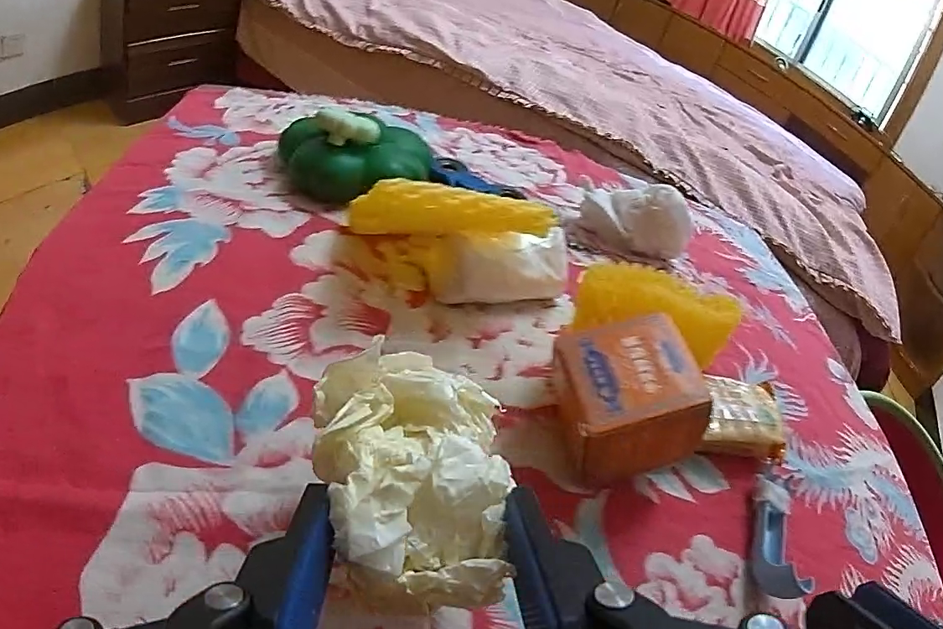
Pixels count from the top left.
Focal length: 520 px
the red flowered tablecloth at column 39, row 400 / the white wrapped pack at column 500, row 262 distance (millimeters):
205
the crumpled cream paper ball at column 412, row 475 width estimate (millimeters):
42
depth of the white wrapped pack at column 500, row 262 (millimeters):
233
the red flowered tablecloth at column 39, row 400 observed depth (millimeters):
154
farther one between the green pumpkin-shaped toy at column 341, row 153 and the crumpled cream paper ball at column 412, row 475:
green pumpkin-shaped toy
